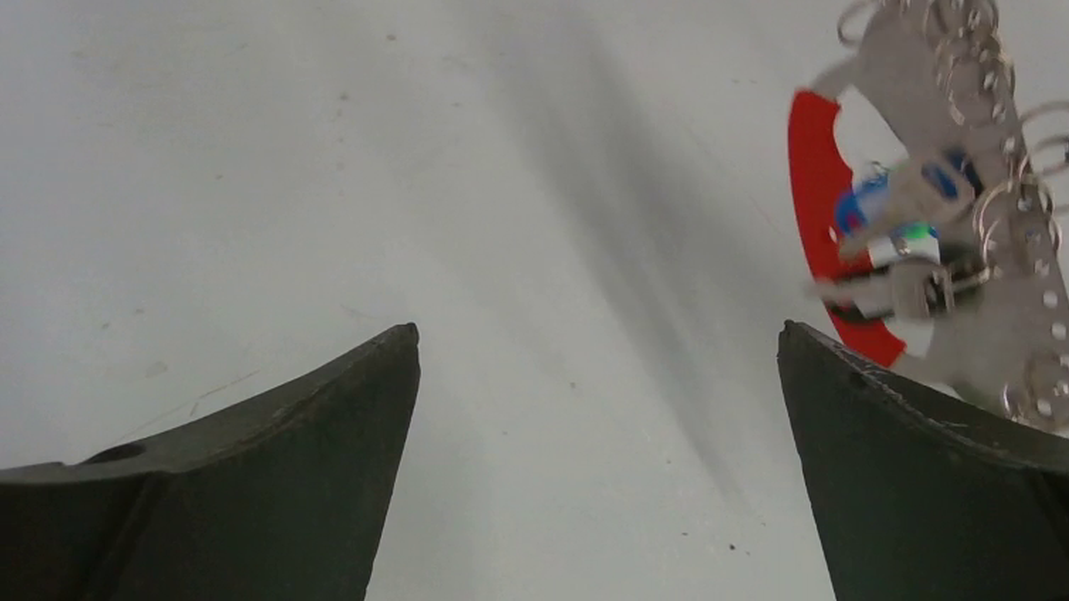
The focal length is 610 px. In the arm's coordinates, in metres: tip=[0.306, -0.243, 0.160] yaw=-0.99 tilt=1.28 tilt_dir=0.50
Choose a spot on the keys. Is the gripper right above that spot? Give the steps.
Keys: pixel (908, 211)
Going straight down, the gripper lands at: (521, 426)
Error right in the image ~ 0.113 m
Error up in the image ~ 0.055 m
Image right, in the arm's axes = (cos(yaw), sin(yaw)) = (cos(-0.99), sin(-0.99)) = (0.549, -0.836)
Image up, in the arm's axes = (-sin(yaw), cos(yaw)) = (0.836, 0.549)
Move = error right * image right + error up * image up = 0.113 * (0.549, -0.836) + 0.055 * (0.836, 0.549) = (0.108, -0.064) m
Goal = tip + move = (0.306, -0.243) + (0.108, -0.064) = (0.414, -0.307) m
Length of the move = sqrt(0.108**2 + (-0.064)**2) = 0.126 m
Lined up (within 0.02 m)? 0.126 >= 0.02, so no
